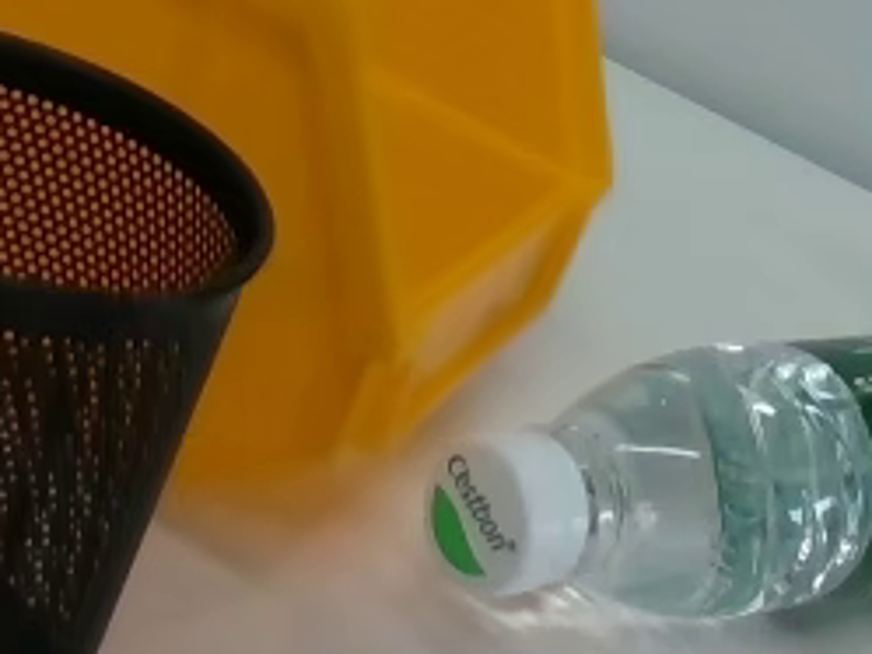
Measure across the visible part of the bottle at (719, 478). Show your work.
True size: about 6.0 cm
Edges: (710, 347), (730, 615)
Size in pixels = sqrt((730 - 710)^2 + (615 - 347)^2) = 269 px
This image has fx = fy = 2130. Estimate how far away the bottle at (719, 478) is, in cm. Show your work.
Depth = focal length * true size / size in pixels = 2130 * 6.0 / 269 = 47.5 cm
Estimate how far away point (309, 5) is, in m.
0.387
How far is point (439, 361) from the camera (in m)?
0.446
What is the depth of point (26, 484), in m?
0.300
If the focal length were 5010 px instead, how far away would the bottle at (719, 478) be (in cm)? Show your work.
Depth = focal length * true size / size in pixels = 5010 * 6.0 / 269 = 111.7 cm
